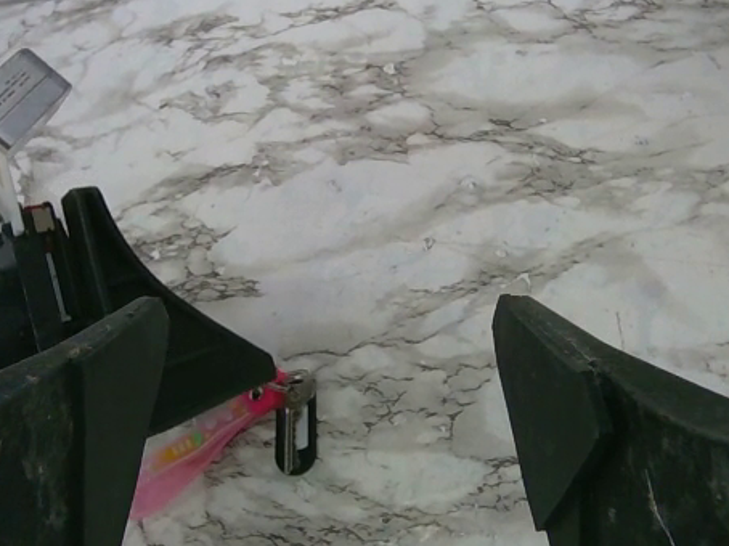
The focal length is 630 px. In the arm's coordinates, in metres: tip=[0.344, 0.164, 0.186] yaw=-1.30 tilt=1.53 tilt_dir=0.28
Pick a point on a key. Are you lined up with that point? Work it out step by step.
Key: pixel (296, 419)
Spot straight below the gripper: (462, 491)
Error right in the picture ≈ -0.079 m
Error up in the picture ≈ 0.041 m
Picture right, in the arm's axes = (cos(yaw), sin(yaw)) = (cos(-1.30), sin(-1.30)) = (0.267, -0.964)
Picture up, in the arm's axes = (-sin(yaw), cos(yaw)) = (0.964, 0.267)
Move = error right · picture right + error up · picture up = -0.079 · (0.267, -0.964) + 0.041 · (0.964, 0.267) = (0.018, 0.087) m
New position = tip + move = (0.344, 0.164) + (0.018, 0.087) = (0.362, 0.251) m
Distance to move = √(0.018² + 0.087²) = 0.089 m
Lined up (within 0.02 m)? 0.089 ≥ 0.02, so no
